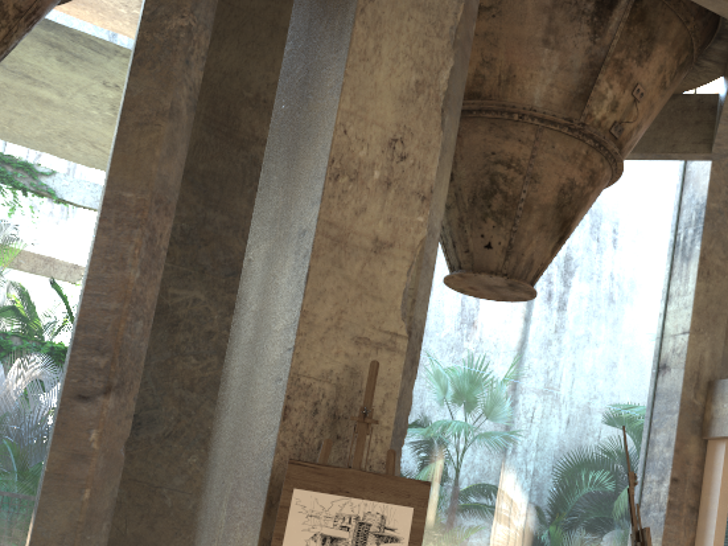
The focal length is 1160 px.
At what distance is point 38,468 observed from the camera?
41734 millimetres

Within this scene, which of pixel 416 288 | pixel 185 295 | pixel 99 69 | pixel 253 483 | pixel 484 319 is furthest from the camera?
pixel 484 319

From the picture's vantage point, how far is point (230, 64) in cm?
992

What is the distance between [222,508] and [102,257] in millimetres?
1816

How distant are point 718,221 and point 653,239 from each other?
150 feet

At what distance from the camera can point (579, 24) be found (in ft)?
30.7

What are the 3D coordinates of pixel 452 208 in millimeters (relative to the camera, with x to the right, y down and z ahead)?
(747, -538, 9871)

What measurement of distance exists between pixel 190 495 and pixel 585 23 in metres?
4.93

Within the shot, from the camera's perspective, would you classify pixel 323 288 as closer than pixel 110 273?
Yes

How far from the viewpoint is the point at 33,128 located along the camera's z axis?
1983 inches

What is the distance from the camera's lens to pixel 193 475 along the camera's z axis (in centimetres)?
955

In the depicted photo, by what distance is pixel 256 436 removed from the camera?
6.09 m

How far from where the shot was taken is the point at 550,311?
56.3 meters

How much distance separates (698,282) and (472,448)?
41.5 metres

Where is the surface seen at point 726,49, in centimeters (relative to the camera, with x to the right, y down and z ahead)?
(336, -207, 1083)

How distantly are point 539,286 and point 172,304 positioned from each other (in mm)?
48098

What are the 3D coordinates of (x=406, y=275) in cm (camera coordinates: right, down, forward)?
(23, 2, 628)

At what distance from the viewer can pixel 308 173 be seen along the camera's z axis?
6.43 m

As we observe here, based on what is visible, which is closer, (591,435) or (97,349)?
(97,349)

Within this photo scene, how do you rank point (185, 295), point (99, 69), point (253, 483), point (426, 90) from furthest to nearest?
point (99, 69) > point (185, 295) > point (426, 90) > point (253, 483)

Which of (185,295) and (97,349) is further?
(185,295)

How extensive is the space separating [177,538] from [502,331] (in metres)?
46.6

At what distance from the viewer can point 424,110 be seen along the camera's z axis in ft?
21.3
